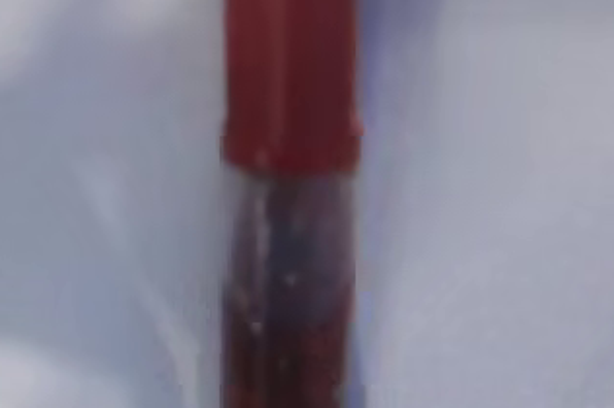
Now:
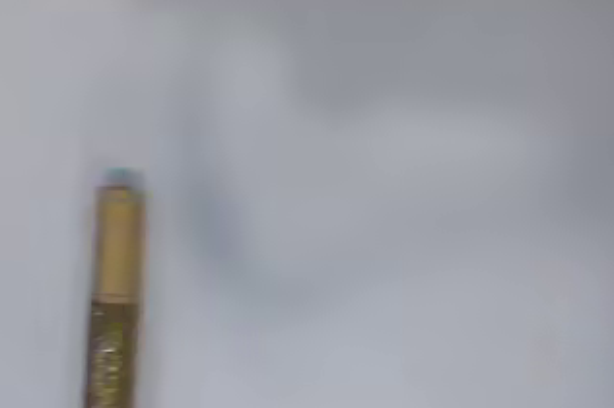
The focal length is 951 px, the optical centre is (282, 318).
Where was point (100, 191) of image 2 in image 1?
out of view
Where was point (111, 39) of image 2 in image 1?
out of view
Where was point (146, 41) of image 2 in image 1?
out of view
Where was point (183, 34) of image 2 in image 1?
out of view
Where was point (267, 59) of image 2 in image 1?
out of view
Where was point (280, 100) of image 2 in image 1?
out of view
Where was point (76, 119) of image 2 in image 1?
out of view
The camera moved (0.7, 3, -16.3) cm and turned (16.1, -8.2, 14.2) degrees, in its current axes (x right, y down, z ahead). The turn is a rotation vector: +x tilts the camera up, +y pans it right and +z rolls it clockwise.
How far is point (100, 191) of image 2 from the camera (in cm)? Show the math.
In image 1: out of view, so can't triangulate
Estimated depth ≈ 27.0 cm
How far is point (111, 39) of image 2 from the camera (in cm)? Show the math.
In image 1: out of view, so can't triangulate
Estimated depth ≈ 26.3 cm
